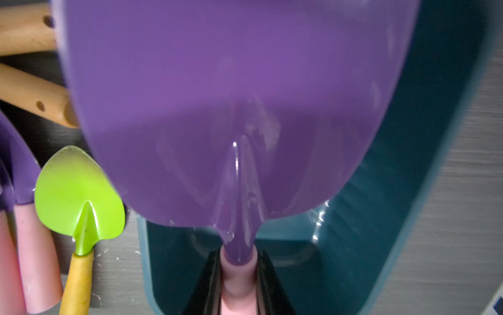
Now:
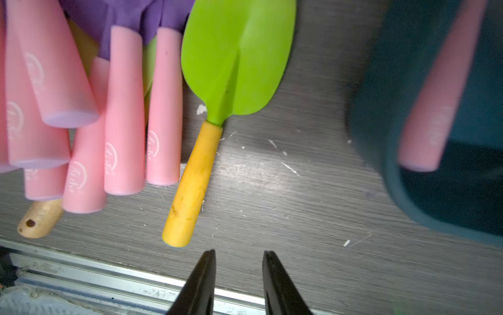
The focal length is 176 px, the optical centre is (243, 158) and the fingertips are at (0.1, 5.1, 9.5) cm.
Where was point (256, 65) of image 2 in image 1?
[104, 210]
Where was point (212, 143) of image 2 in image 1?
[83, 268]
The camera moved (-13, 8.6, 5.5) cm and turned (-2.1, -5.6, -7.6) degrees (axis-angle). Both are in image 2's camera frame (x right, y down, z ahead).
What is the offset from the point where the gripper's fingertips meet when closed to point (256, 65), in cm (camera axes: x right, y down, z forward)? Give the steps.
Same point in image 1: (104, 210)
Lens distortion: small
With the camera's turn undone = (104, 210) rotated by (2.1, 5.6, 7.6) degrees = (126, 184)
Parallax in x = 126 - 256 = -130 px
Pixels from centre = 126 - 243 = -117 px
Depth = (focal length * move right - pixels from centre * move ahead) / parallax = (176 * (-13) - (-117) * 5.5) / (-130) = (-2288 - (-643.5)) / (-130) = -1644.5 / (-130) = 12.7 cm
Right of the camera: about 1.0 cm
Down from the camera: about -6.3 cm
From the fingertips = (right, down, depth) - fingertips = (1.0, -6.3, 12.7) - (0.1, 5.1, 9.5) = (0.9, -11.4, 3.2) cm
Between the fingers? no
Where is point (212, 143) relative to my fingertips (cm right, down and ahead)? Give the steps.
Same point in image 1: (83, 268)
Lens distortion: small
With the camera's turn undone = (83, 268) rotated by (2.1, 5.6, 7.6) degrees = (103, 232)
Parallax in x = 103 - 212 = -109 px
Pixels from centre = 103 - 243 = -140 px
Depth = (focal length * move right - pixels from centre * move ahead) / parallax = (176 * (-13) - (-140) * 5.5) / (-109) = (-2288 - (-770)) / (-109) = -1518 / (-109) = 13.9 cm
Right of the camera = (x - centre x) * depth / focal length = (212 - 243) * 13.9 / 176 = -2.4 cm
Down from the camera = (y - centre y) * depth / focal length = (143 - 158) * 13.9 / 176 = -1.2 cm
From the fingertips = (right, down, depth) - fingertips = (-2.4, -1.2, 13.9) - (0.1, 5.1, 9.5) = (-2.5, -6.3, 4.4) cm
Between the fingers? no
